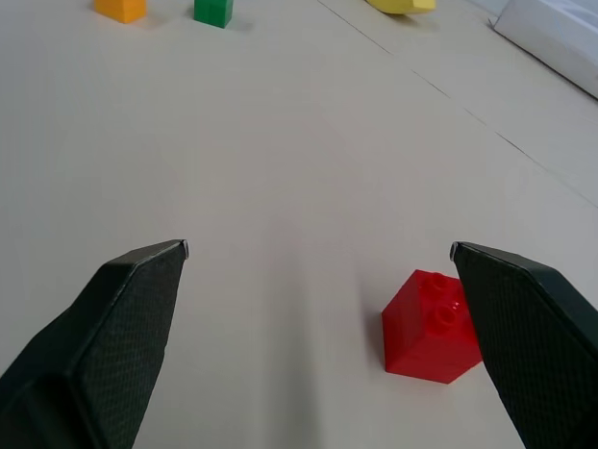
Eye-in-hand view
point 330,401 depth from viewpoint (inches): 5.8
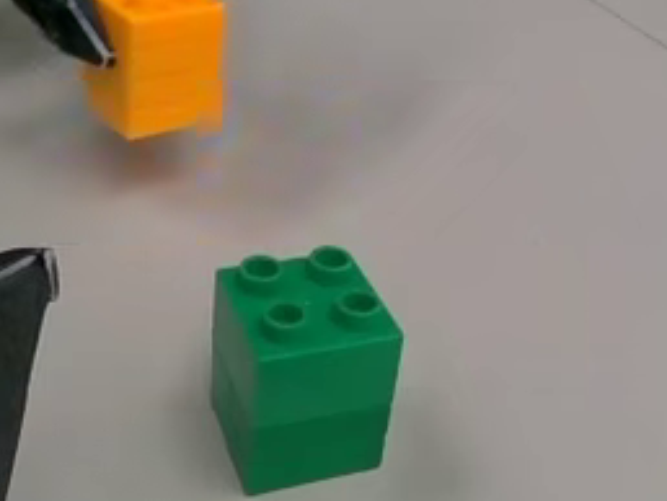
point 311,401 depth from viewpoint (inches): 8.2
